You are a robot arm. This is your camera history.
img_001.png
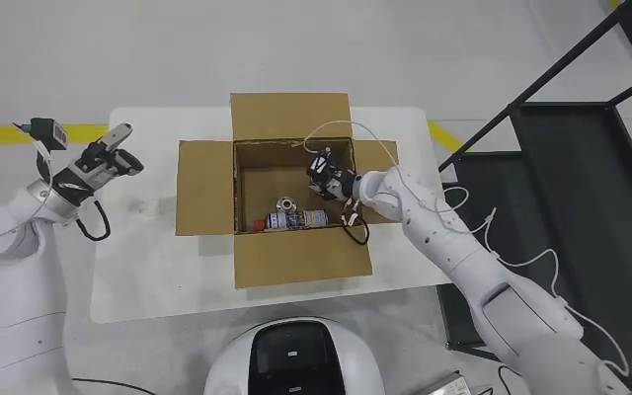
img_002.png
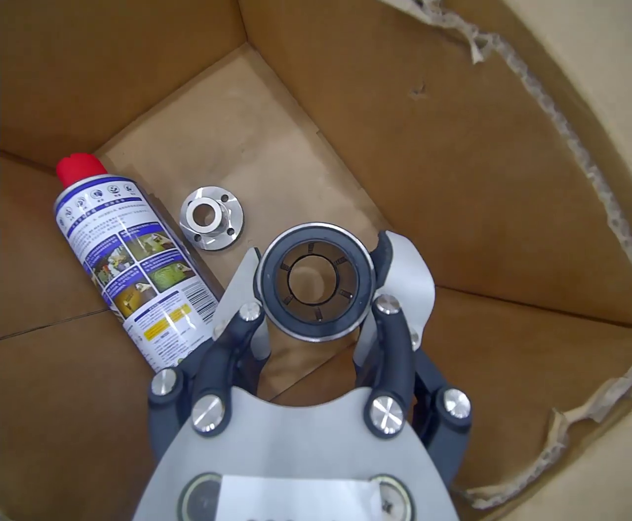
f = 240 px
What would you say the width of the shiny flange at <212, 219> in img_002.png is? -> 5.6 centimetres
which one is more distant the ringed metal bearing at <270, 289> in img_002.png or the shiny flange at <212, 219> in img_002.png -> the shiny flange
